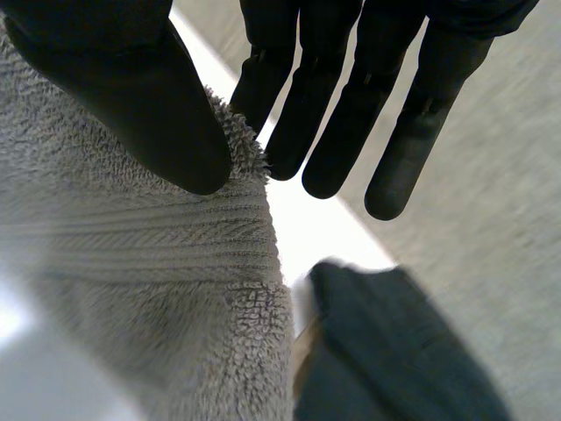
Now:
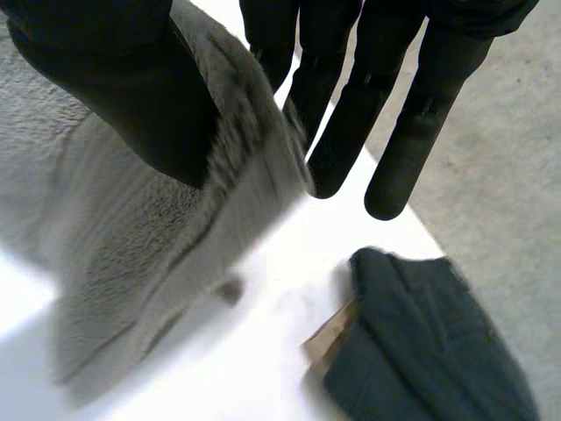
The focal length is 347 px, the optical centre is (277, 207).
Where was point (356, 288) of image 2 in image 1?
[318, 305]
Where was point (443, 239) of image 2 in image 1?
[394, 252]
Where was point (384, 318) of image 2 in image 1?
[351, 334]
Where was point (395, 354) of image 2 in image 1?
[368, 372]
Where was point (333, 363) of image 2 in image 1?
[303, 392]
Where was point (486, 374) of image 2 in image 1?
[460, 381]
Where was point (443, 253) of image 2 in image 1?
[396, 264]
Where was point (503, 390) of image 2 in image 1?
[478, 396]
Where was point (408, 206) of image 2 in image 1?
[359, 221]
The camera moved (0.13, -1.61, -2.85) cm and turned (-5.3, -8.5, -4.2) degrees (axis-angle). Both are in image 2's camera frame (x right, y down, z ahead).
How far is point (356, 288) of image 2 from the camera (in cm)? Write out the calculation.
Match in image 1: (318, 305)
Lens distortion: small
With the camera's turn undone = (318, 305) rotated by (5.3, 8.5, 4.2) degrees = (364, 278)
Shift in y = 278 - 288 = -10 px
Pixels from centre = 278 - 207 = 71 px
Depth = (focal length × move down - pixels from centre × move ahead) / shift = (347 × (-1.61) - 71 × (-2.85)) / (-10) = (-558.67 - (-202.35)) / (-10) = -356.32 / (-10) = 35.6 cm
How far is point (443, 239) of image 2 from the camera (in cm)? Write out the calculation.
Match in image 1: (394, 252)
Lens distortion: small
With the camera's turn undone = (394, 252) rotated by (5.3, 8.5, 4.2) degrees = (451, 232)
Shift in x = 451 - 443 = 8 px, too small to triangulate
Estimated depth ≈ 67.2 cm
